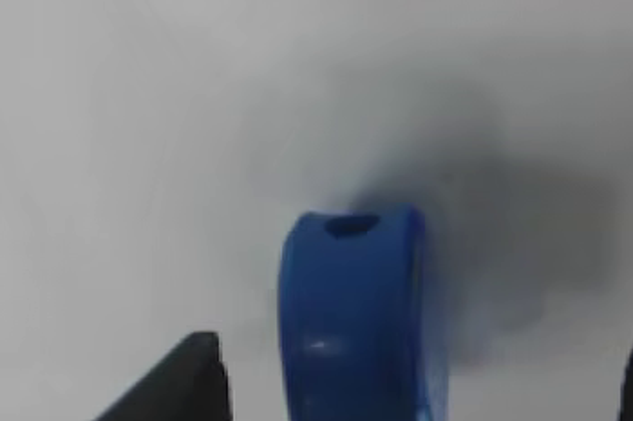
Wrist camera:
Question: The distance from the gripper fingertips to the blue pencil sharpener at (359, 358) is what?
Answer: That's about 10 mm.

